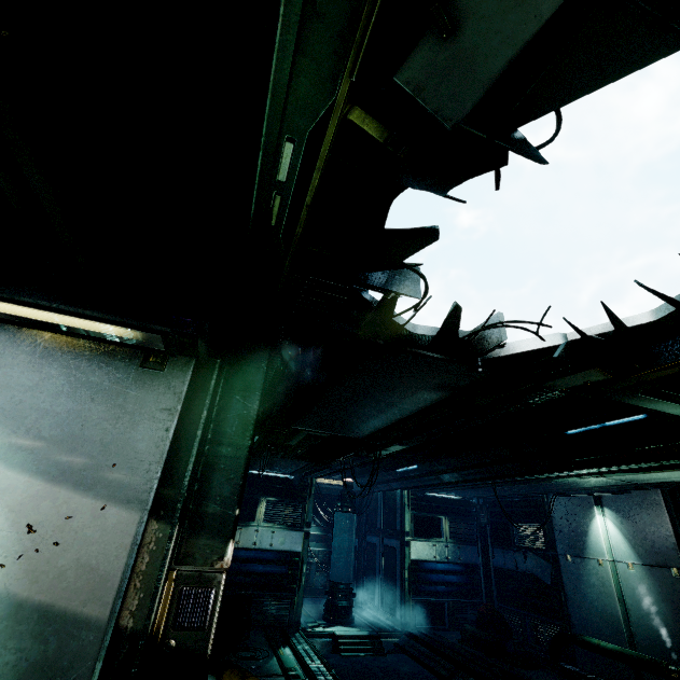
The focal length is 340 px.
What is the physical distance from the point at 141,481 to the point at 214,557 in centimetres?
59

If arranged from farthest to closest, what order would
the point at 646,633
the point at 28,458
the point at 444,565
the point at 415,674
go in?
the point at 444,565, the point at 415,674, the point at 646,633, the point at 28,458

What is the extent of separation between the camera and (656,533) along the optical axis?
8414 millimetres

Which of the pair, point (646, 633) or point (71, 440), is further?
point (646, 633)

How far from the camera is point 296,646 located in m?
9.13

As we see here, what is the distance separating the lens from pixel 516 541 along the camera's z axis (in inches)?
478

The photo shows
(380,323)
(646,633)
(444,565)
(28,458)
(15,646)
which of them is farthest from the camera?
(444,565)

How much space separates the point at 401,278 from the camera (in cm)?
235

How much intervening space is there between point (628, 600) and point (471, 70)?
12.6 m

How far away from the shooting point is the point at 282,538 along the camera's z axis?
1143 centimetres

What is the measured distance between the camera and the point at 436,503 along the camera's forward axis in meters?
13.8

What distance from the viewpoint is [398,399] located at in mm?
4317

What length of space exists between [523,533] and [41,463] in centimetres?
1428

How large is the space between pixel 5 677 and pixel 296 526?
11350 mm

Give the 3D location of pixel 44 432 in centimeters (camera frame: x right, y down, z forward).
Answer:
(-161, 51, 189)

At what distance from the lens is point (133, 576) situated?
5.75 feet

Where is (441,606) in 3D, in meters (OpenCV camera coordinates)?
(3.62, 9.51, 12.24)

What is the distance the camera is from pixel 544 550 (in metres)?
11.1

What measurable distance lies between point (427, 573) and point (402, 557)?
44.5 inches

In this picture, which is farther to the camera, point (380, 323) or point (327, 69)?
point (380, 323)

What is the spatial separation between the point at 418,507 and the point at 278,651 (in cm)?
681

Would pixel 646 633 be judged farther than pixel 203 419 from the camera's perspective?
Yes

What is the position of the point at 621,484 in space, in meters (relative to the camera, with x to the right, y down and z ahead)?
(6.98, 3.59, 8.50)
